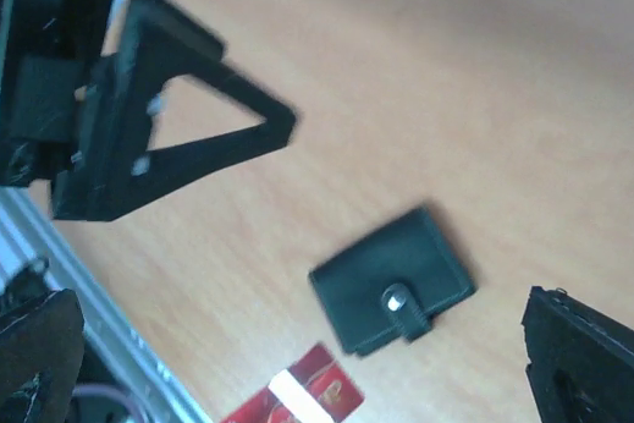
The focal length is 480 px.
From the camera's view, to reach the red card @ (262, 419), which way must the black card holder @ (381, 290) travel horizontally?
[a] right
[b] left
[b]

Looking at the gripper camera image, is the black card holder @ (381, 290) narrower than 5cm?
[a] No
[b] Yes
[a]

